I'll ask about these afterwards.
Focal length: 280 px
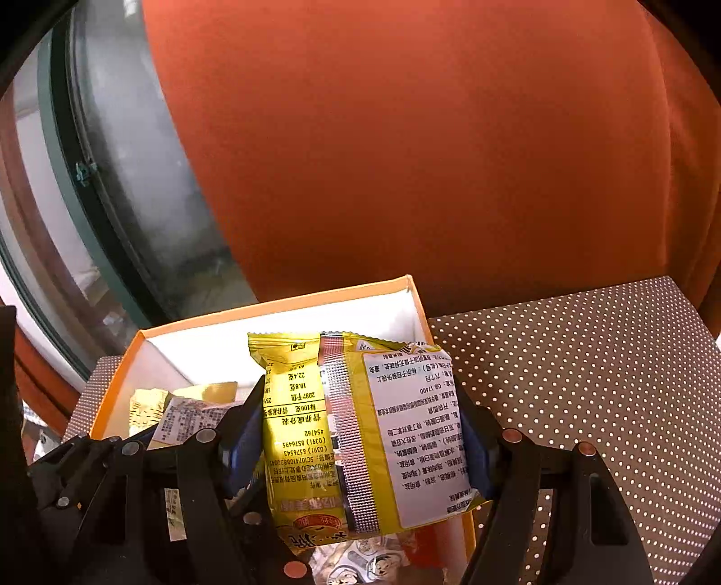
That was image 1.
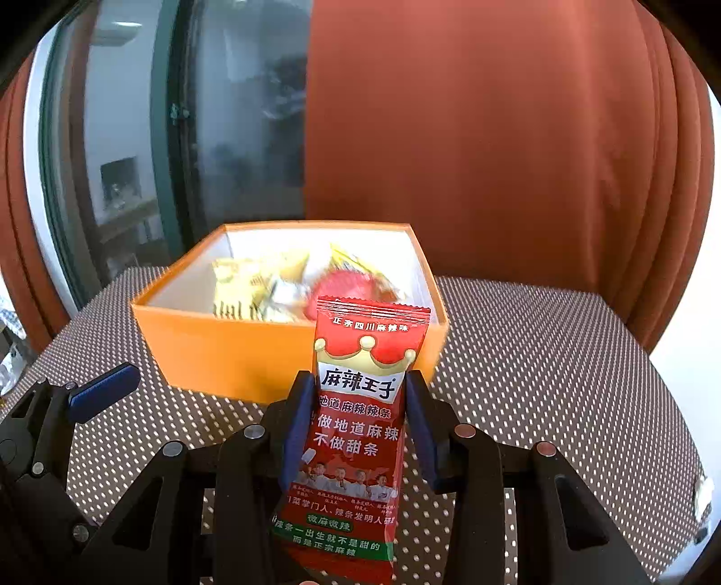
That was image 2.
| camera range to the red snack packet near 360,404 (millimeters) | 111 |
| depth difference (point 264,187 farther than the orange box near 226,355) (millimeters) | 392 |
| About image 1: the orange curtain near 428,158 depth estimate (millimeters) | 199 |
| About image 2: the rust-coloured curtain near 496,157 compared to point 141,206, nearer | rust-coloured curtain near 496,157 |
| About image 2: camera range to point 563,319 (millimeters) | 405 |
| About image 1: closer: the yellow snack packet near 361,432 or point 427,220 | yellow snack packet near 361,432 |
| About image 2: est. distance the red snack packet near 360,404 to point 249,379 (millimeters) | 168 |
